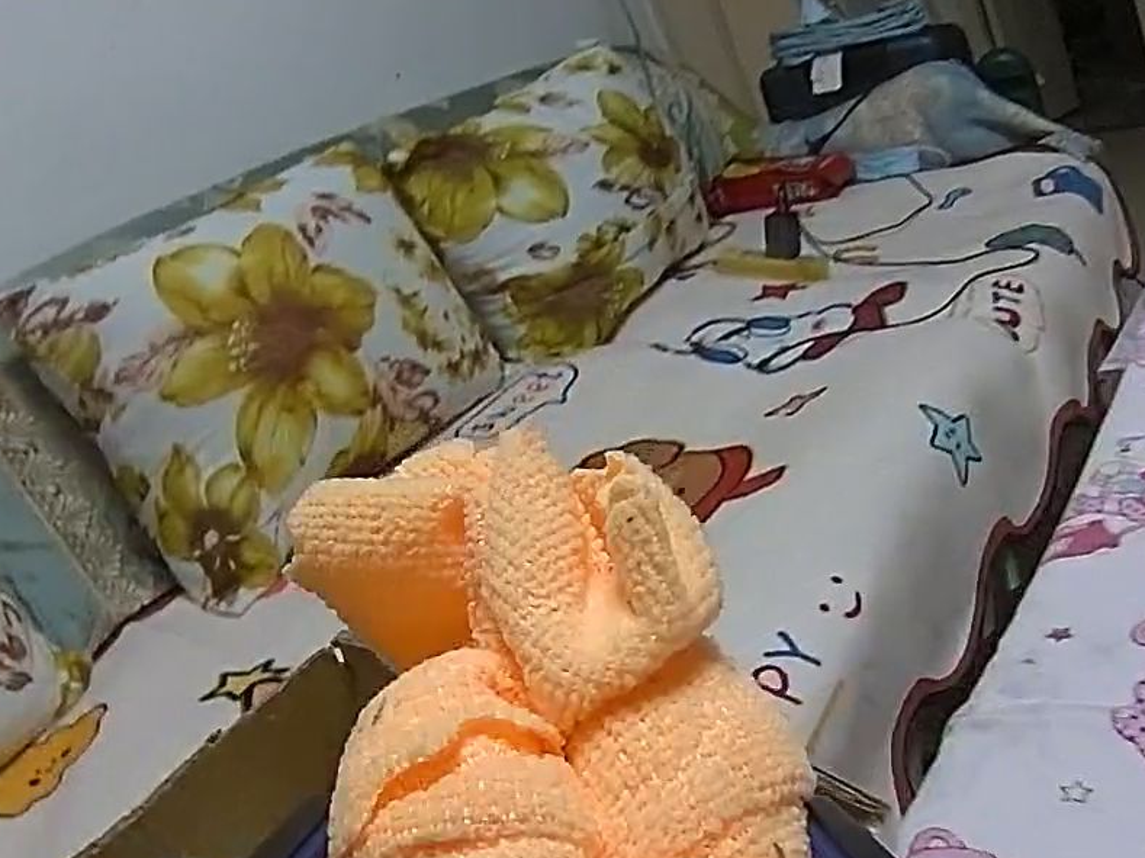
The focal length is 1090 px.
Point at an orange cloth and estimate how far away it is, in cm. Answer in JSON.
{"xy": [566, 816], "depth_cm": 10.8}
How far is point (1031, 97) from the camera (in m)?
1.474
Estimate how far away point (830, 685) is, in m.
0.563
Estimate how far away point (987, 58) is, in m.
1.514
